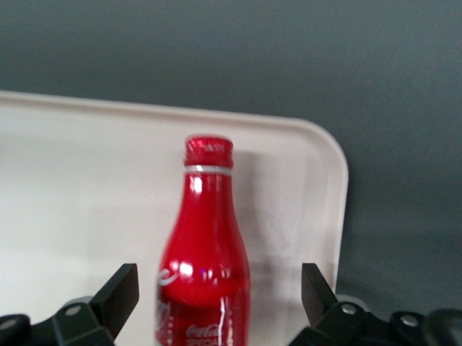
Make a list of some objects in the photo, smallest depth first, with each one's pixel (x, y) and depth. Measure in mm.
1. red Coca-Cola bottle: [203, 290], 140 mm
2. white plastic tray: [89, 189], 206 mm

